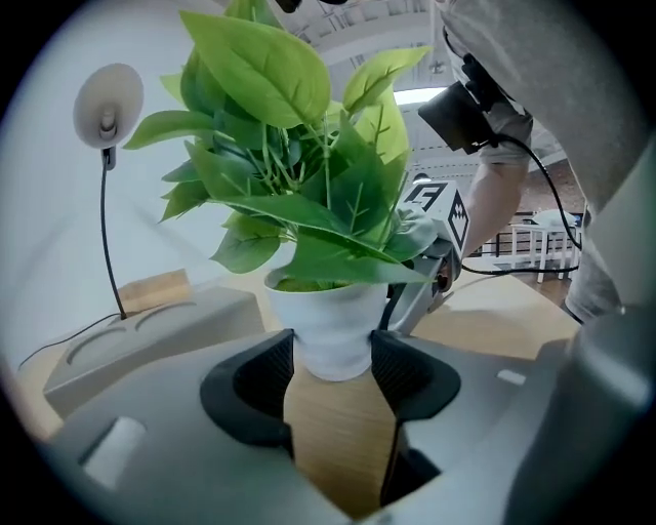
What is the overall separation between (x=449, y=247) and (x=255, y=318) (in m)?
0.237

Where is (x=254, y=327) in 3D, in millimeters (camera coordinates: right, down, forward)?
(-96, 86, 174)

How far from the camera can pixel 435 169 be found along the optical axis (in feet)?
11.571

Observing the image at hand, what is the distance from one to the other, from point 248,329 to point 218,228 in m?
0.653

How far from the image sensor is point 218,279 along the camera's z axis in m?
0.565

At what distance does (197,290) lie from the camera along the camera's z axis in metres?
0.424

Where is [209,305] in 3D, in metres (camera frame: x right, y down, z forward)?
(-0.142, 0.053, 0.150)

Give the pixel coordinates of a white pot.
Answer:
(330, 326)

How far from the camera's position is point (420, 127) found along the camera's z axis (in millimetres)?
2241

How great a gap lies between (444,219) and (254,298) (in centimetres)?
22.8

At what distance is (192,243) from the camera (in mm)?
504

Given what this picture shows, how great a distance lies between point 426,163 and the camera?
359.0cm

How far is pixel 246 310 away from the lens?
167 millimetres

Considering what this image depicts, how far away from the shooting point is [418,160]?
12.069ft

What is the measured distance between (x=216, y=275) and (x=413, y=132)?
4005 millimetres
